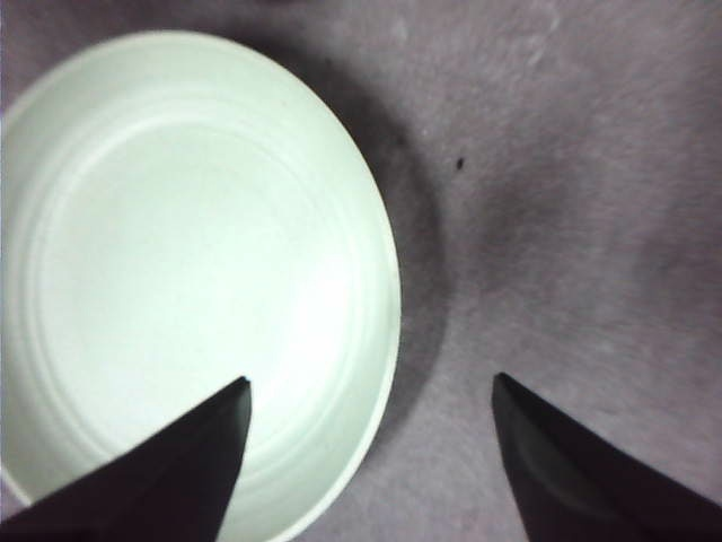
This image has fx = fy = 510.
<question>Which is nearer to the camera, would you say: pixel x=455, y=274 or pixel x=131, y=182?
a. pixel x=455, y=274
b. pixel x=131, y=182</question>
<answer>a</answer>
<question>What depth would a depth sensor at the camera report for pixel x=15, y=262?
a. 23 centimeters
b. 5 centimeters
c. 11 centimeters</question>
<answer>a</answer>
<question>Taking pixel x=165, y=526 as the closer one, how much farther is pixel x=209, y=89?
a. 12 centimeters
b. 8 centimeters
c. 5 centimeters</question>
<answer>a</answer>
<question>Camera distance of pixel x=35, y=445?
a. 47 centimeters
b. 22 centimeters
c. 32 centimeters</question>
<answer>b</answer>
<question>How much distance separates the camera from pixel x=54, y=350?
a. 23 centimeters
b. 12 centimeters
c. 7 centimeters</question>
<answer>a</answer>
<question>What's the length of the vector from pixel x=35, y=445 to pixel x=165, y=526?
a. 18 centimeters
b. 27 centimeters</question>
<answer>a</answer>
